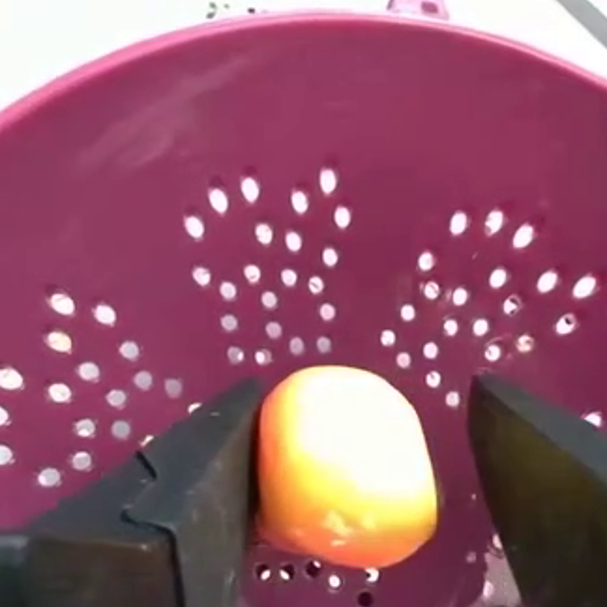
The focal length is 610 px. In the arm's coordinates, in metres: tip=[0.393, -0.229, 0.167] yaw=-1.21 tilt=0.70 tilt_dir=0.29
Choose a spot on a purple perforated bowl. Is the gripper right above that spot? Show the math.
Purple perforated bowl: pixel (345, 253)
Where the gripper would land: (382, 408)
Offset right in the picture: about -0.006 m
Offset up in the picture: about 0.032 m
Picture right, in the arm's axes = (cos(yaw), sin(yaw)) = (cos(-1.21), sin(-1.21)) = (0.353, -0.936)
Picture up, in the arm's axes = (-sin(yaw), cos(yaw)) = (0.936, 0.353)
Move = offset right * picture right + offset up * picture up = -0.006 * (0.353, -0.936) + 0.032 * (0.936, 0.353) = (0.028, 0.017) m
Goal = tip + move = (0.393, -0.229) + (0.028, 0.017) = (0.421, -0.212) m
Length of the move = sqrt(0.028^2 + 0.017^2) = 0.033 m
Lined up (within 0.02 m)? 0.033 >= 0.02, so no
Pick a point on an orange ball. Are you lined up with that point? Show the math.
Orange ball: pixel (345, 467)
Where the gripper would land: (382, 408)
Offset right in the picture: about -0.008 m
Offset up in the picture: about -0.012 m
Picture right, in the arm's axes = (cos(yaw), sin(yaw)) = (cos(-1.21), sin(-1.21)) = (0.353, -0.936)
Picture up, in the arm's axes = (-sin(yaw), cos(yaw)) = (0.936, 0.353)
Move = offset right * picture right + offset up * picture up = -0.008 * (0.353, -0.936) + (-0.012) * (0.936, 0.353) = (-0.014, 0.003) m
Goal = tip + move = (0.393, -0.229) + (-0.014, 0.003) = (0.379, -0.226) m
Length of the move = sqrt((-0.014)^2 + 0.003^2) = 0.014 m
Lined up (within 0.02 m)? 0.014 < 0.02, so yes
